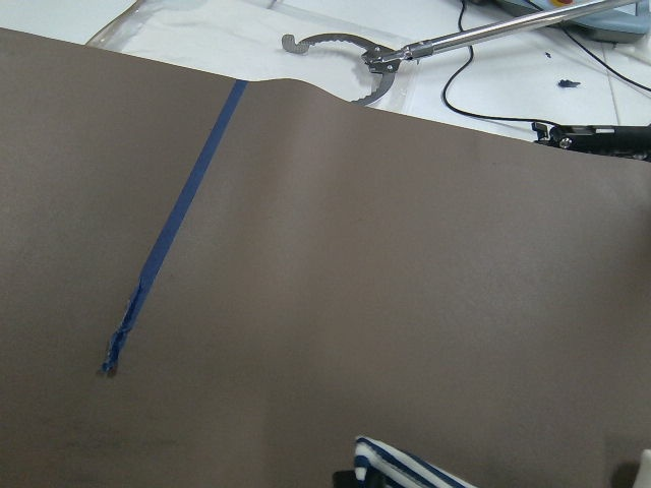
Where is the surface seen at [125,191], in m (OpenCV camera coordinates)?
(-0.138, -0.038, 0.326)

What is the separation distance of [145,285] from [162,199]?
0.217ft

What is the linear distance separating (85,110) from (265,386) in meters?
0.258

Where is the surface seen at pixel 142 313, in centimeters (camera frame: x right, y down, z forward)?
(-10.8, 3.9, 27.9)

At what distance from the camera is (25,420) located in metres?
0.241

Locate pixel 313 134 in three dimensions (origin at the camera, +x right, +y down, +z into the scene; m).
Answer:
(-0.010, -0.088, 0.371)

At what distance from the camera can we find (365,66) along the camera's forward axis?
1.917 ft

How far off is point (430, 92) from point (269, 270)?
0.381m

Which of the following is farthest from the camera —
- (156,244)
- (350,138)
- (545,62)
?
(545,62)

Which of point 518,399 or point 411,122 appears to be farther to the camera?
point 411,122

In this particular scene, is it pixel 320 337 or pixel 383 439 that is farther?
pixel 320 337

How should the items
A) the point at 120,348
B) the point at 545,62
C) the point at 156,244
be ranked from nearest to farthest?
the point at 120,348
the point at 156,244
the point at 545,62

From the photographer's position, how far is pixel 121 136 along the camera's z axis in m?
0.352

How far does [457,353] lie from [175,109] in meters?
0.276

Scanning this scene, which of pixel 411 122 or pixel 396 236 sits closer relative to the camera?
pixel 396 236

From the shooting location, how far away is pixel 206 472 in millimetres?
236

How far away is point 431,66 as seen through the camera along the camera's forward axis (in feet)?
1.986

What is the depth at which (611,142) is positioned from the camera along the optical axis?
18.62 inches

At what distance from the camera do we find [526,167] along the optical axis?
1.227 ft

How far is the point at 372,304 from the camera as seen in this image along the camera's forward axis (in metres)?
0.296

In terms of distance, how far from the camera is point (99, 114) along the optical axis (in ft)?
1.188

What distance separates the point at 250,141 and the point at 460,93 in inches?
13.10

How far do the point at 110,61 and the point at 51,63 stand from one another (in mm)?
46
